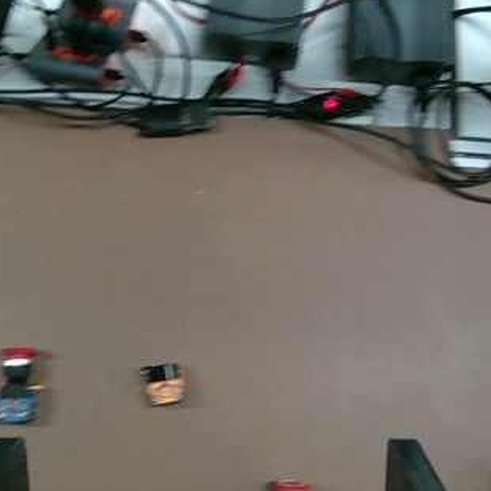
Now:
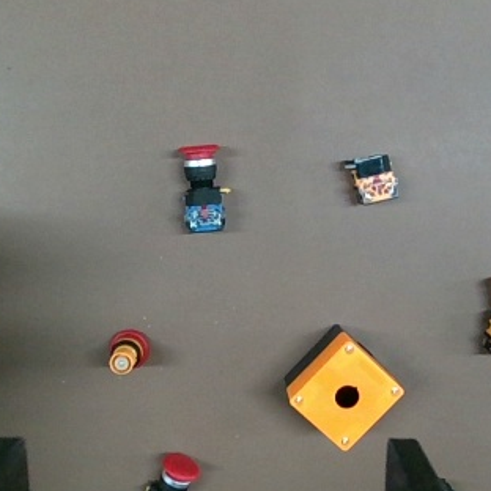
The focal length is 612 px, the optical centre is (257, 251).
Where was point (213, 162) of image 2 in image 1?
[28, 362]
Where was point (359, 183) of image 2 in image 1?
[150, 387]
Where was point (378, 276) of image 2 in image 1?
[169, 474]
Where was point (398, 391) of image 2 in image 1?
out of view
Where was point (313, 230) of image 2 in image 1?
[113, 428]
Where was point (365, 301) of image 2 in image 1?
out of view
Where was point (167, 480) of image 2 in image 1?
out of view
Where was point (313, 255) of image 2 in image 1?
[111, 451]
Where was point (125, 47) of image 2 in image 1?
out of view
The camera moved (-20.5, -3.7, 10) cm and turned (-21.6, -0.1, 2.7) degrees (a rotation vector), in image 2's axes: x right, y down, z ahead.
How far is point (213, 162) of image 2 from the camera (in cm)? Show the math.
Match in image 1: (28, 362)
Lens distortion: small
Corrected for the turn = (28, 362) rotated by (21.6, 0.1, -2.7) degrees = (29, 139)
Parallax in x = 29 - 213 = -184 px
Pixels from centre = 29 - 257 = -228 px
Depth = (focal length · move right - pixels from centre · move ahead) / parallax = (612 · (-20.5) - (-228) · 10) / (-184) = (-12546 - (-2280)) / (-184) = -10266 / (-184) = 55.8 cm
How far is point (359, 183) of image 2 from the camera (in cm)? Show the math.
Match in image 1: (150, 387)
Lens distortion: small
Corrected for the turn = (150, 387) rotated by (21.6, 0.1, -2.7) degrees = (153, 158)
Parallax in x = 153 - 359 = -206 px
Pixels from centre = 153 - 257 = -104 px
Depth = (focal length · move right - pixels from centre · move ahead) / parallax = (612 · (-20.5) - (-104) · 10) / (-206) = (-12546 - (-1040)) / (-206) = -11506 / (-206) = 55.9 cm
